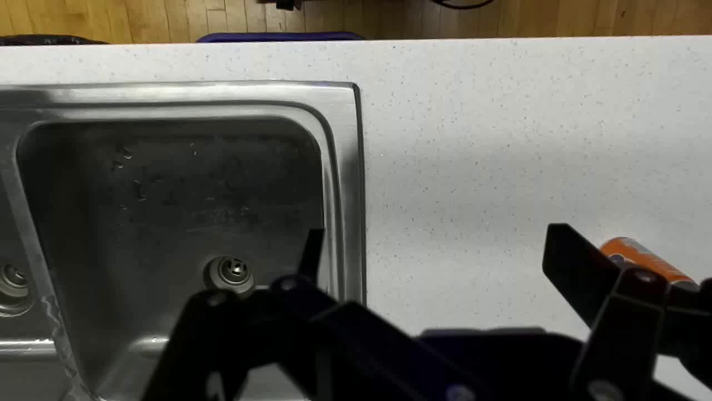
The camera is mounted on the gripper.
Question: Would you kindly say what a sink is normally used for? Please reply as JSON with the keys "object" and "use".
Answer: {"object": "sink", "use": "washing dishes, food or hands"}

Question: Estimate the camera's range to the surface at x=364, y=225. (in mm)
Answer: 502 mm

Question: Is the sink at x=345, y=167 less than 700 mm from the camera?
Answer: yes

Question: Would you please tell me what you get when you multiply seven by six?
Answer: Seven multiplied by six is 42.

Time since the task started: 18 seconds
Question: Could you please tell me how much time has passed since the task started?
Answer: 18 seconds have passed since the task started.

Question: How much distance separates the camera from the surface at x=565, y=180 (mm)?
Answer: 483 mm

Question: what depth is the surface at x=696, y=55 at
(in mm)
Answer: 441 mm

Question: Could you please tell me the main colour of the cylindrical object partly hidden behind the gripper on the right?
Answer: Orange

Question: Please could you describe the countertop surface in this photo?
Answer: The countertop is a pale, speckled surface.

